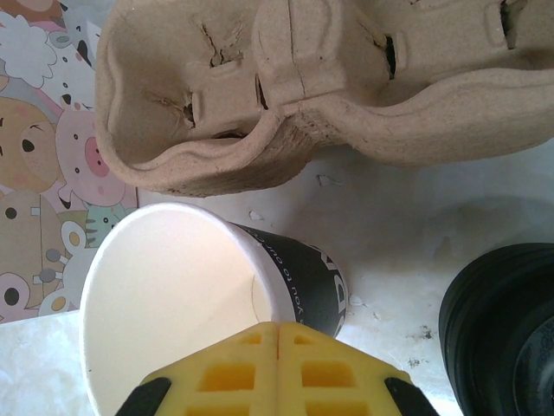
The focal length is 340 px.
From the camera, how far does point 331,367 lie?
0.233 ft

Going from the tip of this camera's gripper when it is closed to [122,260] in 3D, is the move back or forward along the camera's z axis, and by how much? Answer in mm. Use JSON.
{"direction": "forward", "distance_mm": 40}

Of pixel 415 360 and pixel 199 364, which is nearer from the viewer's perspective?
pixel 199 364

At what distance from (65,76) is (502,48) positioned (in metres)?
0.248

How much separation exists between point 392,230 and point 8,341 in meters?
0.348

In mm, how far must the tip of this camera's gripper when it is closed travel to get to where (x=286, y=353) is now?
21

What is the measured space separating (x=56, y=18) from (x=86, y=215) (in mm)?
134

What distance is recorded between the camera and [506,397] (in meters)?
0.112

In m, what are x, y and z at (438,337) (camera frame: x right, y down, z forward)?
(0.083, 0.065, 0.175)

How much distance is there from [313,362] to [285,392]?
0.042 feet

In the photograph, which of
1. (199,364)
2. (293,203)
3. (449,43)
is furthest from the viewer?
(293,203)

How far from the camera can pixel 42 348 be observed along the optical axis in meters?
0.289

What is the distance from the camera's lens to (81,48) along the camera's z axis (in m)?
0.241

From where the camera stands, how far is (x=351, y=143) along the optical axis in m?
0.136

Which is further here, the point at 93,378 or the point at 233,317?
the point at 233,317

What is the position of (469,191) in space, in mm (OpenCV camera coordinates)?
(100, -11, 176)

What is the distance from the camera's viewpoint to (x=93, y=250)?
219 mm

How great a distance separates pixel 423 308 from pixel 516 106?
117 mm

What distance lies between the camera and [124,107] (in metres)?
0.165

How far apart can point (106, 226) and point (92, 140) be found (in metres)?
0.060

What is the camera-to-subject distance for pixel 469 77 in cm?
10.3

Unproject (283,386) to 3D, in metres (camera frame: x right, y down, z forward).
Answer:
(0.001, 0.032, 0.061)

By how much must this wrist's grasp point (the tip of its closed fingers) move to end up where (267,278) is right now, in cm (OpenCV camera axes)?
(-0.3, -1.6, 0.3)

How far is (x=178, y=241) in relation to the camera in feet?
0.461

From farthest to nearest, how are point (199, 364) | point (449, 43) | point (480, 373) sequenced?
point (449, 43) → point (480, 373) → point (199, 364)

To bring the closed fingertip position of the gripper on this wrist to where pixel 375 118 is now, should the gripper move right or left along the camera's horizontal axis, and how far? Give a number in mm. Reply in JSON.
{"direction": "right", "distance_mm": 31}

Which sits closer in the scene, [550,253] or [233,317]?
[550,253]
